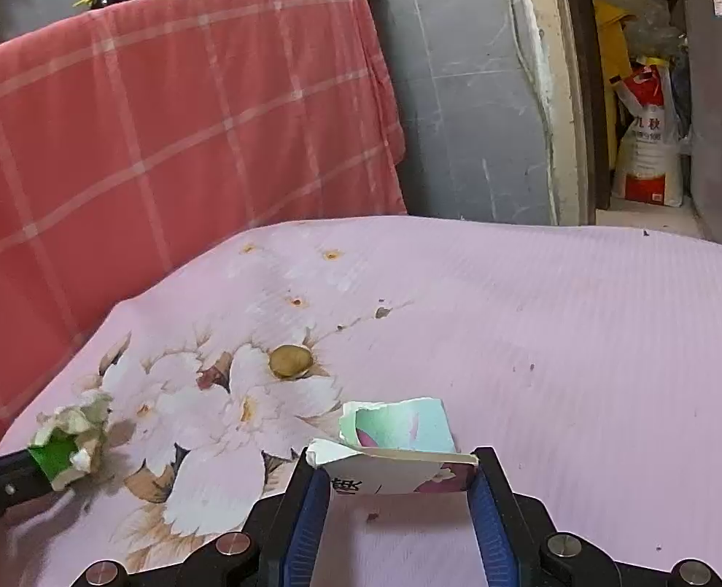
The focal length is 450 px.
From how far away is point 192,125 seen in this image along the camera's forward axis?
1.183ft

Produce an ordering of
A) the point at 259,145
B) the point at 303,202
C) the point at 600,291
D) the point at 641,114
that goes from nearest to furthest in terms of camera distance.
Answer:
the point at 600,291
the point at 259,145
the point at 303,202
the point at 641,114

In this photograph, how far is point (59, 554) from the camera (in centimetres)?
13.3

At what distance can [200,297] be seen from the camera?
286 millimetres

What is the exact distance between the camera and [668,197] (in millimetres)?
1235

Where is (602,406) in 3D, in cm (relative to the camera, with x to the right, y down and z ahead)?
(8.4, 3.8, 13.6)

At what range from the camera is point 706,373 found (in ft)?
0.427

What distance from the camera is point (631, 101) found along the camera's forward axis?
1.175m

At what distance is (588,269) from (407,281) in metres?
0.101

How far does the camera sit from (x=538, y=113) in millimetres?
580

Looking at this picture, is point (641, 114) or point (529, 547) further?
point (641, 114)

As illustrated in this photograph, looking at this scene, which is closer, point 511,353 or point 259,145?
point 511,353

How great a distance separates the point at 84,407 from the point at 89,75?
252mm

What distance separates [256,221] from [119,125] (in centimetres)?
18.1

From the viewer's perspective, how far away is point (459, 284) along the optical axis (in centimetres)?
23.4

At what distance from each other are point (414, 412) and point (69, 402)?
0.217 metres

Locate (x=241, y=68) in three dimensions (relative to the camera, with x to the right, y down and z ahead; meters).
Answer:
(-0.118, -0.221, 0.388)
